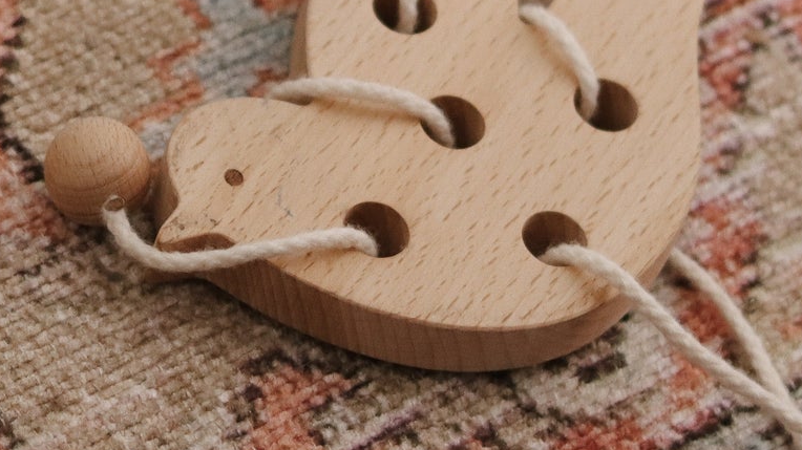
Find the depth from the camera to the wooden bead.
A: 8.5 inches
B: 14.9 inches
B: 14.9 inches
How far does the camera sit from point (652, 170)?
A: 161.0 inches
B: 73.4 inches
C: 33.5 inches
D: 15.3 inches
D: 15.3 inches
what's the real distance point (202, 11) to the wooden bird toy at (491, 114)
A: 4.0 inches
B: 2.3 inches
B: 2.3 inches
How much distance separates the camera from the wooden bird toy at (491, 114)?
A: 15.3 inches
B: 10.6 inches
A: 15.3 inches
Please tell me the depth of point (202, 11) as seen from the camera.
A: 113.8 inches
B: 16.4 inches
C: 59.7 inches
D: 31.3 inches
B: 16.4 inches
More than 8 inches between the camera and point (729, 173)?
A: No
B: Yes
B: Yes
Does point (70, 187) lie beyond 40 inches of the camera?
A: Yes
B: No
B: No
